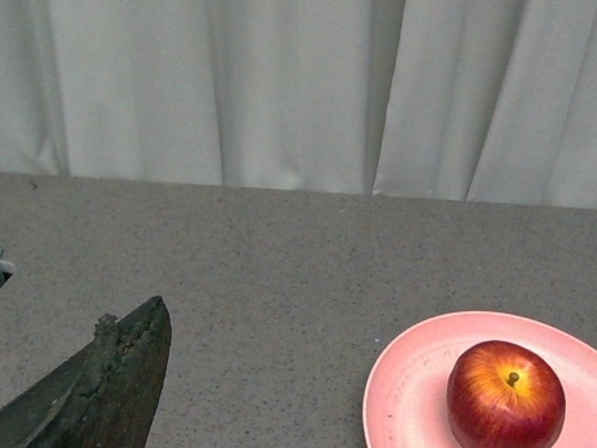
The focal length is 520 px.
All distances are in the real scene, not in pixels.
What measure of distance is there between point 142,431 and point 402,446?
1.077ft

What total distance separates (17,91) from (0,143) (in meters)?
0.08

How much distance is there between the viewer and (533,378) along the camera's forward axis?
1.120 feet

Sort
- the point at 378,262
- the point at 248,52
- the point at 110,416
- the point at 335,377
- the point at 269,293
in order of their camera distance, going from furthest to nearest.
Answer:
the point at 248,52, the point at 378,262, the point at 269,293, the point at 335,377, the point at 110,416

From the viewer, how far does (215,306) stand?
510mm

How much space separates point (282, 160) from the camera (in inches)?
26.83

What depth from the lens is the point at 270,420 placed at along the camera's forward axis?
0.40 meters

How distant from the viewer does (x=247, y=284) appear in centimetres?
53.8

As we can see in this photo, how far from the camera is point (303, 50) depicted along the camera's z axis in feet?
1.96

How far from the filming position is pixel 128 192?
682 millimetres

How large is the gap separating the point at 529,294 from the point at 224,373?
0.32 m

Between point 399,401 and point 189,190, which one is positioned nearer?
point 399,401

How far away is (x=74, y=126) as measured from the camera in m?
0.68

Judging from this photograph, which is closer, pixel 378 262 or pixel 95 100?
pixel 378 262

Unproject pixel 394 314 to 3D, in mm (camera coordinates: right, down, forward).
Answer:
(94, 88, 503)

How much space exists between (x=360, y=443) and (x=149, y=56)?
0.48 m

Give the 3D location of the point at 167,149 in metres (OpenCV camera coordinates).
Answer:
(-0.168, -0.097, 0.685)

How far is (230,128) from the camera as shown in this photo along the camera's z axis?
667 millimetres

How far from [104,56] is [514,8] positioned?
1.551ft

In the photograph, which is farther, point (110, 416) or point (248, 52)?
point (248, 52)

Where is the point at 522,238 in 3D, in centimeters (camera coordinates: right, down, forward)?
(27.2, 1.8, 61.5)

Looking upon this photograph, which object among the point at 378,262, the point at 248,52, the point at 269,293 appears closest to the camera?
the point at 269,293

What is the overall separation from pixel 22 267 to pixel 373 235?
1.253ft
